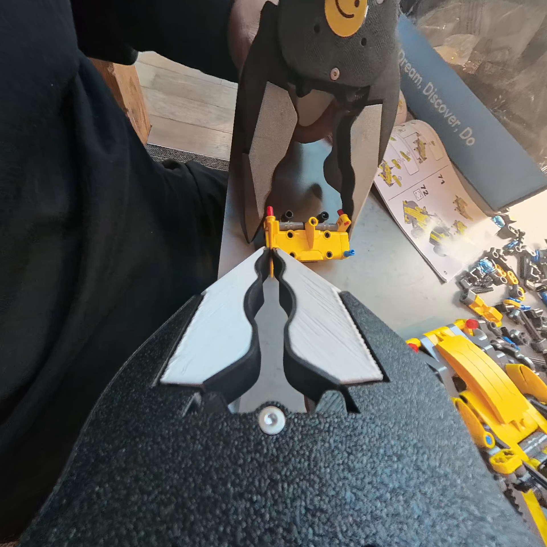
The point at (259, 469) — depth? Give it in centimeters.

4 cm.

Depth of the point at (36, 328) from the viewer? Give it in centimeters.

Approximately 10 cm.

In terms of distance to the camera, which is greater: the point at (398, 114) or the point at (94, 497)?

The farther one is the point at (398, 114).

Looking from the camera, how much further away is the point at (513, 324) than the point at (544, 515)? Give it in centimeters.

By about 11 cm.

